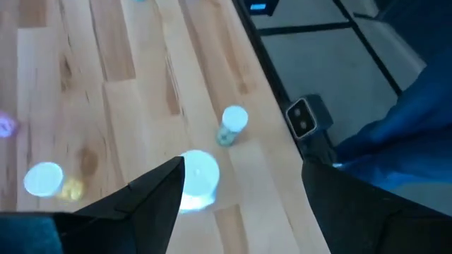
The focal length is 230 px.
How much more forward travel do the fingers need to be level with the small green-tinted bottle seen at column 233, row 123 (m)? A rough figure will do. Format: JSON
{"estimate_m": 0.13}
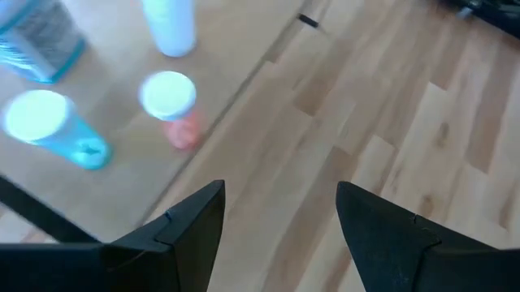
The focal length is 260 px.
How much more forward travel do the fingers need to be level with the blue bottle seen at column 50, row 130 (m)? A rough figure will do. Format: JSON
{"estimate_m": 0.02}
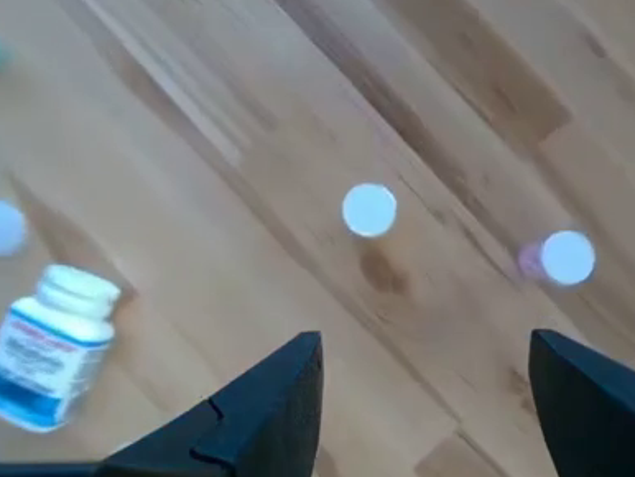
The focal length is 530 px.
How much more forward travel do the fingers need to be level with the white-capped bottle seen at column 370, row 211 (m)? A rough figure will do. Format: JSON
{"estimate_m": 0.16}
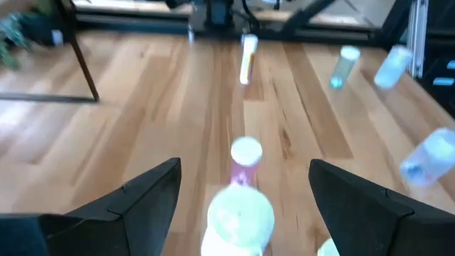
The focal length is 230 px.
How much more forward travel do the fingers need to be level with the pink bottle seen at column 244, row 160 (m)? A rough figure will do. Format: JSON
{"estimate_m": 0.08}
